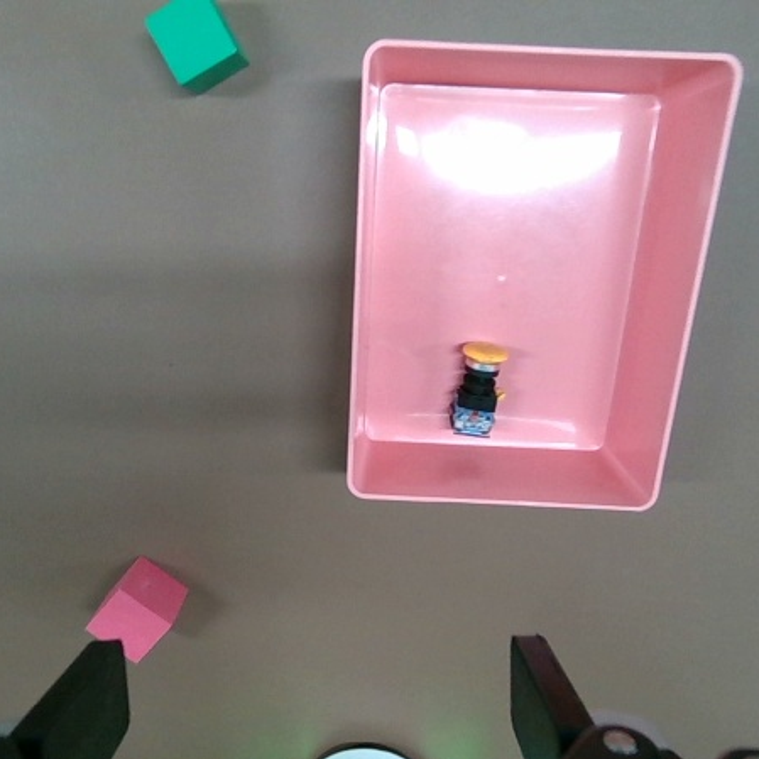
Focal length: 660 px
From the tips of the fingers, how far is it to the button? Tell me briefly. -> Estimated at 415 mm.
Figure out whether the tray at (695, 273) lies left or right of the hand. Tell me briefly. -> Right!
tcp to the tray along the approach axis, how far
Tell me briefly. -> 306 mm along the approach axis.
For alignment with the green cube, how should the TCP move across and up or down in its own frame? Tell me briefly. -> Move 103 mm left and 284 mm up.
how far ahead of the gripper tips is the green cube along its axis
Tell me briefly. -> Close to 332 mm.
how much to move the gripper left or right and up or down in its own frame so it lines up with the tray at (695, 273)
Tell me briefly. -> Shift 248 mm right and 120 mm up.
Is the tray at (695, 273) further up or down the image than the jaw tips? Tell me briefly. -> In the image, the tray at (695, 273) appears further up.
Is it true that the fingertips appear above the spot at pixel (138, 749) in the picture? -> Yes.
